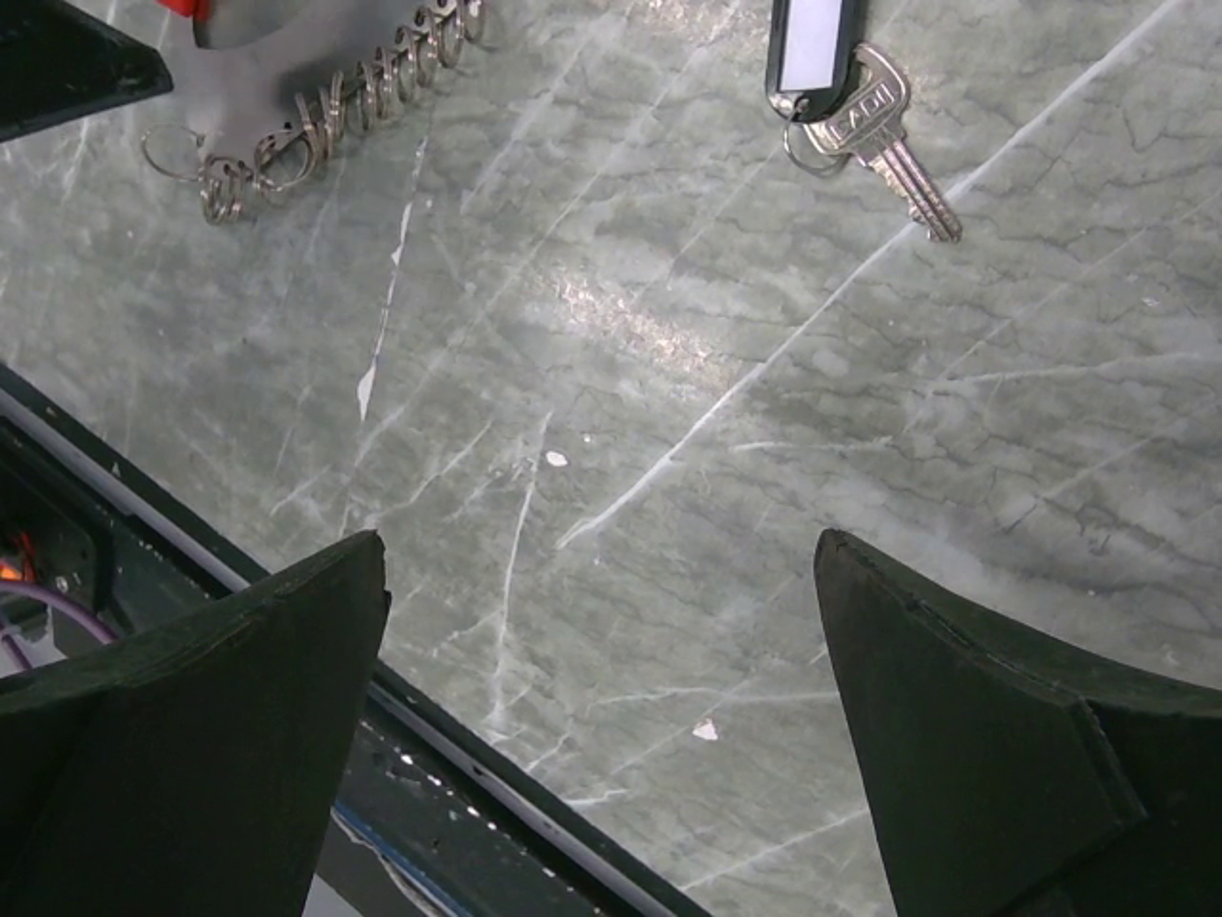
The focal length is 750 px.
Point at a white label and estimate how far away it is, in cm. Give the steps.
Pixel: (812, 33)
Edge pixels: (786, 42), (835, 48)
Apparent size = sqrt((835 - 786)^2 + (48 - 42)^2) = 49 px
True size: about 1.3 cm
Depth = focal length * true size / apparent size = 750 * 1.3 / 49 = 19.9 cm
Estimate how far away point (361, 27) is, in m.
0.248
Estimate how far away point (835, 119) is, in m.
0.188
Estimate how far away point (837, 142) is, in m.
0.189
